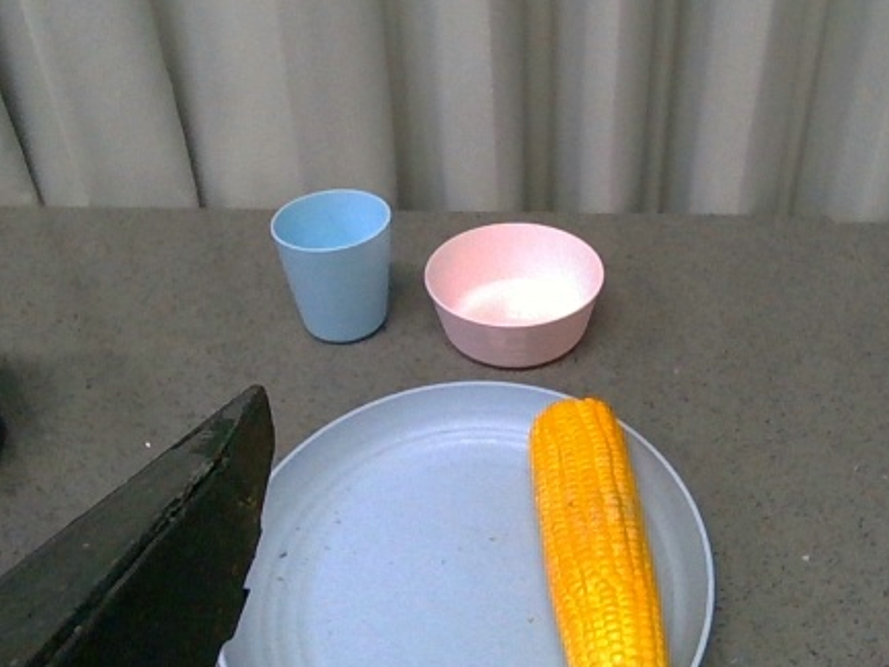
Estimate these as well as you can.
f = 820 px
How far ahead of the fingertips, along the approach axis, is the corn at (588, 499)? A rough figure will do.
18 cm
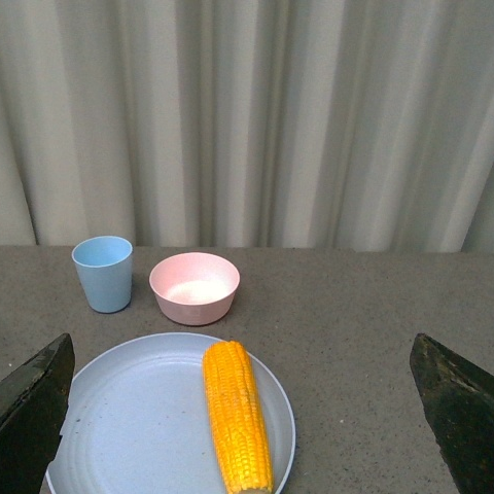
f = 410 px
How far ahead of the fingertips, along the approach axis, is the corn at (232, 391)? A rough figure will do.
18 cm
